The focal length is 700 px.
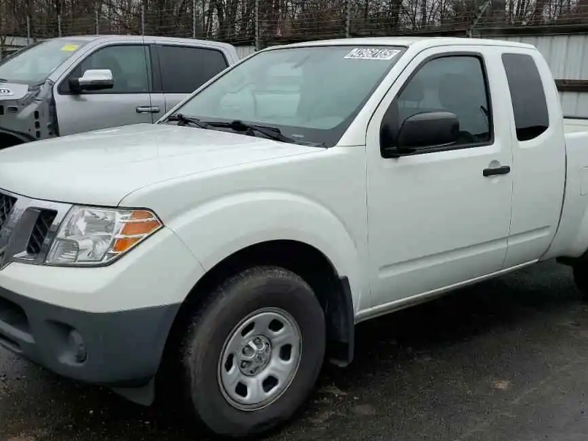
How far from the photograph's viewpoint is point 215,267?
2999mm

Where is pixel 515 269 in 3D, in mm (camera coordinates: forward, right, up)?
(4479, 1434, -316)

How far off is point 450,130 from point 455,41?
862 mm

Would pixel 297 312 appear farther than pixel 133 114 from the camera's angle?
No

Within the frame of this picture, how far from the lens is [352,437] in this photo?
3.26 m

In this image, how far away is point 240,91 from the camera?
14.1ft

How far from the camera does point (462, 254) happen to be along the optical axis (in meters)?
4.00

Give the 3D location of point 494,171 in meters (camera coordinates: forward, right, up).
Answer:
(4.05, 1.17, 0.28)

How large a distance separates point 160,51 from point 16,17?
915 inches

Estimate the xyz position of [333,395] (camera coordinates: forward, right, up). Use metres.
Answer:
(3.71, 0.21, -0.94)

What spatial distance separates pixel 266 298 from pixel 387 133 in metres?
1.10

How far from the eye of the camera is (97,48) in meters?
7.06

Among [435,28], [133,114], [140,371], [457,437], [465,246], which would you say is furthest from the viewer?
[435,28]

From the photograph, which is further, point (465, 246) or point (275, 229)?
point (465, 246)

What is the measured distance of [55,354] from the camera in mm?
2799

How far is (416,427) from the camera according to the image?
3.37 meters

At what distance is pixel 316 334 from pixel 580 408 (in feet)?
4.99

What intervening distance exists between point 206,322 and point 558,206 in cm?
275

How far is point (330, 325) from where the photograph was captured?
3.46 meters

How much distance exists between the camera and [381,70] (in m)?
3.75

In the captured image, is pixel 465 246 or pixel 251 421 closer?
pixel 251 421

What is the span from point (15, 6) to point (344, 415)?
93.9 ft

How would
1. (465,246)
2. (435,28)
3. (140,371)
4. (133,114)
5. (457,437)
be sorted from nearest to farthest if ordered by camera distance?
(140,371)
(457,437)
(465,246)
(133,114)
(435,28)
